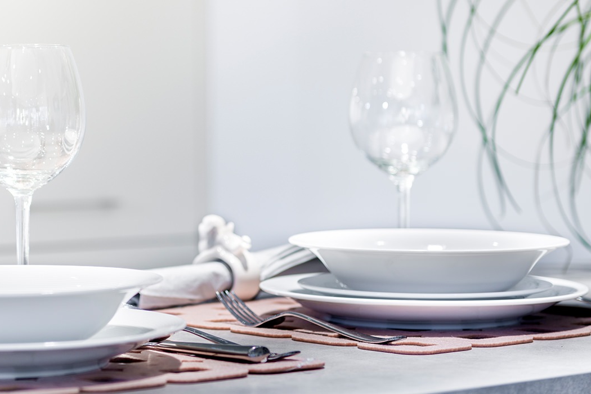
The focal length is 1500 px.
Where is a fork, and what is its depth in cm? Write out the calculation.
Pixel: (259, 320)
Edges: (221, 304), (406, 336)
Apparent size = √((406 - 221)² + (336 - 304)²) = 188 px
Real size ≈ 16.7 cm
Distance = focal length × real size / apparent size = 1500 × 16.7 / 188 = 133.2 cm
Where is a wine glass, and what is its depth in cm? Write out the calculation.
Pixel: (22, 119)
Edges: (22, 44), (22, 262)
Apparent size = 262 - 44 = 218 px
Real size ≈ 16.8 cm
Distance = focal length × real size / apparent size = 1500 × 16.8 / 218 = 115.6 cm
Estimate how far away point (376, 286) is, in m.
1.310
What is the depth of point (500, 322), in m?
1.297
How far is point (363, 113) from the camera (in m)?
1.476
